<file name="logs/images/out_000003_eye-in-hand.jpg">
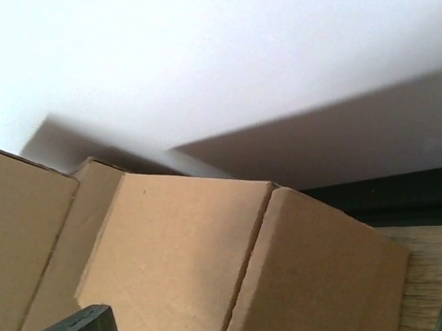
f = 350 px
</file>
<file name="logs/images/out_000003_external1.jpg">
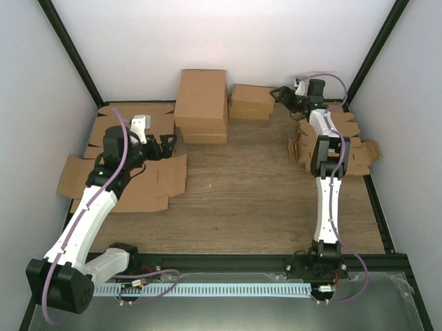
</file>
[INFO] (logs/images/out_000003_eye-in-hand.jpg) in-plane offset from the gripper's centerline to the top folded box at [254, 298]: Left 6 mm; up 6 mm.
